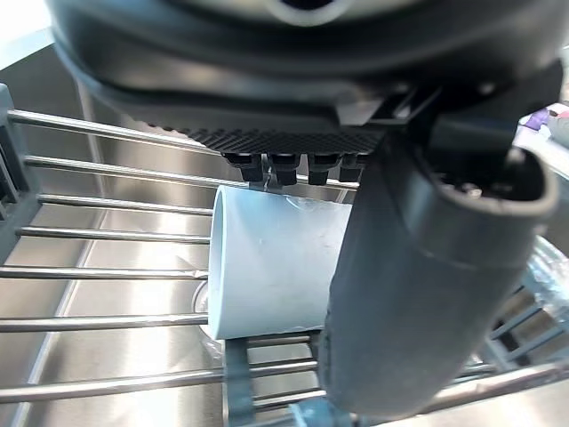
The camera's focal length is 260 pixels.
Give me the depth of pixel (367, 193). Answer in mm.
58mm
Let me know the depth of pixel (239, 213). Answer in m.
0.128m
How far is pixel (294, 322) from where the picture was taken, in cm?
13.7cm
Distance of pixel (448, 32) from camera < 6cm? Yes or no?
Yes
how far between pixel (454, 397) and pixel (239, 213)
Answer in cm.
12.9cm
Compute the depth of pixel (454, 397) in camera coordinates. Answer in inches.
4.7in
